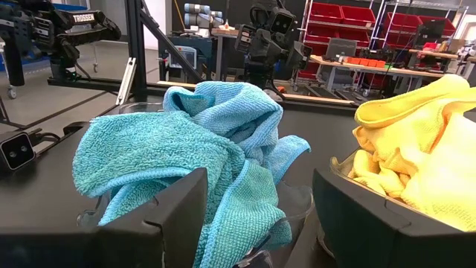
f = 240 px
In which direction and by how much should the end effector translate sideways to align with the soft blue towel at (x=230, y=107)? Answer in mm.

18 millimetres left

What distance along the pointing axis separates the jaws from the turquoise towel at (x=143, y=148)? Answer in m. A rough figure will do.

0.08 metres

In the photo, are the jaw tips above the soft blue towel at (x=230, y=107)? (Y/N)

N

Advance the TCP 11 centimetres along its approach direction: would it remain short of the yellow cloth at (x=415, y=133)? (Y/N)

Y

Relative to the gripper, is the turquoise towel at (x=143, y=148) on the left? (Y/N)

Y

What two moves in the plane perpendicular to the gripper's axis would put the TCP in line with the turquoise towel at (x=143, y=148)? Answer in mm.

88 millimetres left, 22 millimetres down

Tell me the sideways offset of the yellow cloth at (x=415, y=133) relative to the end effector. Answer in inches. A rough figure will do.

7 inches right

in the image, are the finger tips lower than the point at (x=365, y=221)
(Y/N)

N

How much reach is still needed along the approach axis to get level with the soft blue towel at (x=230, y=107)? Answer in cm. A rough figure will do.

12 centimetres

